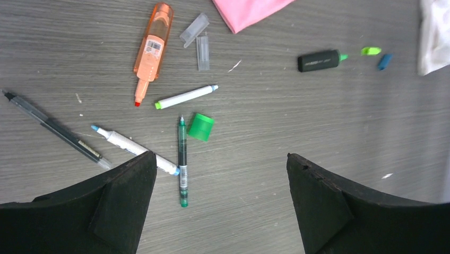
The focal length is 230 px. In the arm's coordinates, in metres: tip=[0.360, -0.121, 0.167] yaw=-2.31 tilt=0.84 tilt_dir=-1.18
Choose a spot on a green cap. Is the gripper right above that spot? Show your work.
Green cap: pixel (201, 127)
Where the gripper would land: (171, 127)
Error right in the picture ≈ 0.035 m
Error up in the picture ≈ 0.001 m
Picture right, in the arm's axes = (cos(yaw), sin(yaw)) = (cos(-2.31), sin(-2.31)) = (-0.674, -0.739)
Picture up, in the arm's axes = (-sin(yaw), cos(yaw)) = (0.739, -0.674)
Move = error right × picture right + error up × picture up = 0.035 × (-0.674, -0.739) + 0.001 × (0.739, -0.674) = (-0.023, -0.027) m
New position = tip + move = (0.360, -0.121) + (-0.023, -0.027) = (0.337, -0.148) m
Length of the move = √((-0.023)² + (-0.027)²) = 0.035 m
Lined up (within 0.02 m)? 0.035 ≥ 0.02, so no
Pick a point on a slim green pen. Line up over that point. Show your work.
Slim green pen: pixel (182, 161)
Where the gripper would land: (171, 127)
Error right in the picture ≈ 0.012 m
Error up in the picture ≈ -0.043 m
Picture right, in the arm's axes = (cos(yaw), sin(yaw)) = (cos(-2.31), sin(-2.31)) = (-0.674, -0.739)
Picture up, in the arm's axes = (-sin(yaw), cos(yaw)) = (0.739, -0.674)
Move = error right × picture right + error up × picture up = 0.012 × (-0.674, -0.739) + (-0.043) × (0.739, -0.674) = (-0.040, 0.020) m
New position = tip + move = (0.360, -0.121) + (-0.040, 0.020) = (0.320, -0.101) m
Length of the move = √((-0.040)² + 0.020²) = 0.045 m
Lined up before moving (within 0.02 m)? 0.045 ≥ 0.02, so no
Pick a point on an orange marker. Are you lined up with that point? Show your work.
Orange marker: pixel (151, 50)
Where the gripper would land: (171, 127)
Error right in the picture ≈ -0.023 m
Error up in the picture ≈ 0.089 m
Picture right, in the arm's axes = (cos(yaw), sin(yaw)) = (cos(-2.31), sin(-2.31)) = (-0.674, -0.739)
Picture up, in the arm's axes = (-sin(yaw), cos(yaw)) = (0.739, -0.674)
Move = error right × picture right + error up × picture up = -0.023 × (-0.674, -0.739) + 0.089 × (0.739, -0.674) = (0.081, -0.043) m
New position = tip + move = (0.360, -0.121) + (0.081, -0.043) = (0.441, -0.164) m
Length of the move = √(0.081² + (-0.043)²) = 0.092 m
Lined up (within 0.02 m)? 0.092 ≥ 0.02, so no
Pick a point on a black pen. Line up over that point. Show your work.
Black pen: pixel (53, 129)
Where the gripper would land: (171, 127)
Error right in the picture ≈ -0.119 m
Error up in the picture ≈ 0.006 m
Picture right, in the arm's axes = (cos(yaw), sin(yaw)) = (cos(-2.31), sin(-2.31)) = (-0.674, -0.739)
Picture up, in the arm's axes = (-sin(yaw), cos(yaw)) = (0.739, -0.674)
Move = error right × picture right + error up × picture up = -0.119 × (-0.674, -0.739) + 0.006 × (0.739, -0.674) = (0.085, 0.084) m
New position = tip + move = (0.360, -0.121) + (0.085, 0.084) = (0.445, -0.037) m
Length of the move = √(0.085² + 0.084²) = 0.120 m
Lined up before moving (within 0.02 m)? 0.120 ≥ 0.02, so no
